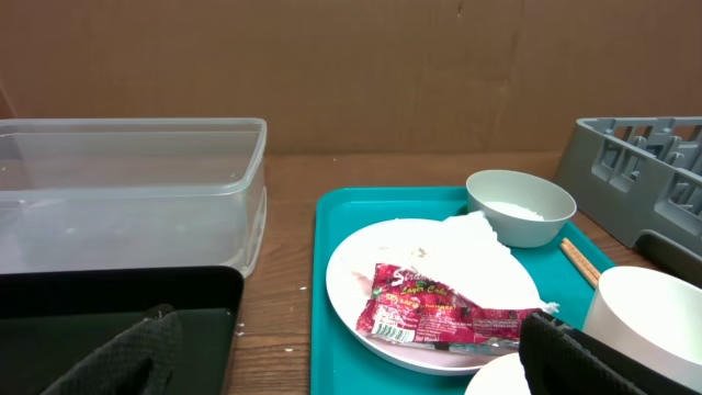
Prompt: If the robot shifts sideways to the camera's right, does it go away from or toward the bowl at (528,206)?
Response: toward

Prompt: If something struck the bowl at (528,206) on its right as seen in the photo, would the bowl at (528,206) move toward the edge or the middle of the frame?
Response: the middle

